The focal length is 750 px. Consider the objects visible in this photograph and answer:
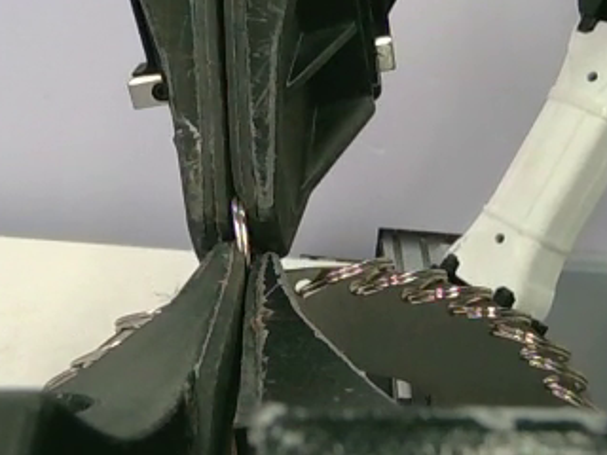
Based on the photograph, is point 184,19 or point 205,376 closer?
point 205,376

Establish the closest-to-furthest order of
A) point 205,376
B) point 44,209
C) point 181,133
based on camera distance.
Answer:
point 205,376 < point 181,133 < point 44,209

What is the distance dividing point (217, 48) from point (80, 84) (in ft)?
2.172

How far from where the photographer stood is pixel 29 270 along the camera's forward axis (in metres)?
0.752

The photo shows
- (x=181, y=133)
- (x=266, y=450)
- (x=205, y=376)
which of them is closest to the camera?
(x=266, y=450)

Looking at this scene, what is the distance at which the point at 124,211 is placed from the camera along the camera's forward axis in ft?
2.782

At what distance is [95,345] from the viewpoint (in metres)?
0.661

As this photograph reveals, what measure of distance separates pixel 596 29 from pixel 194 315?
17.15 inches

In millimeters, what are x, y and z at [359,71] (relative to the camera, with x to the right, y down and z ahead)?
(15, -43, 203)

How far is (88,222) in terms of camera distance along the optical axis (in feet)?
2.811

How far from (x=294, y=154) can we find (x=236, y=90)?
0.077 ft

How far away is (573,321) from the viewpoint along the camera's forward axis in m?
0.735

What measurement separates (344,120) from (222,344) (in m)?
0.116

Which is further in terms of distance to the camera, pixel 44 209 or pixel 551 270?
pixel 44 209

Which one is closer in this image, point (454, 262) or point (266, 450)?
point (266, 450)

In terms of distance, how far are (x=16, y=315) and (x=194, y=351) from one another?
65.1 centimetres

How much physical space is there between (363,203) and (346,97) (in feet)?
2.072

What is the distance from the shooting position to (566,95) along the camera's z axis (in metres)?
0.478

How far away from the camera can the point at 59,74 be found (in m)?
0.769

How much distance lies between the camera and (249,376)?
0.087 metres

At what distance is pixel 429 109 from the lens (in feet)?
2.542

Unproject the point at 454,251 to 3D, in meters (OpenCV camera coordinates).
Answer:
(0.102, 0.016, 0.514)

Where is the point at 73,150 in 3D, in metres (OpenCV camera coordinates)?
(-0.255, -0.085, 0.813)
